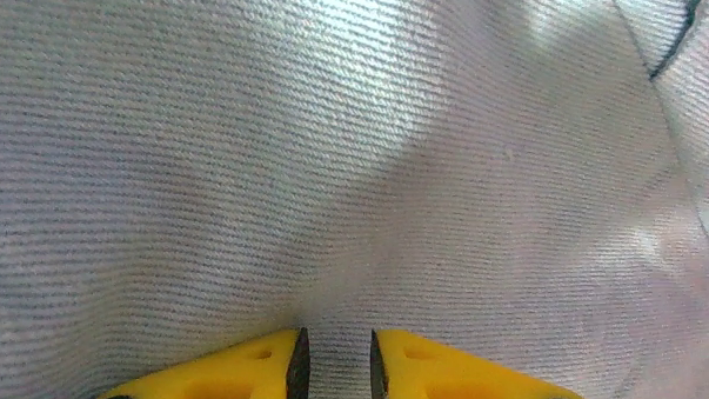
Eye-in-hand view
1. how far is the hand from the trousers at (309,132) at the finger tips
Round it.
My estimate: 4 centimetres.
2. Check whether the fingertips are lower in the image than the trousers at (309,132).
Yes.
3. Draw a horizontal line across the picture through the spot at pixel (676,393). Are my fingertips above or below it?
In the picture, the fingertips are above the spot at pixel (676,393).
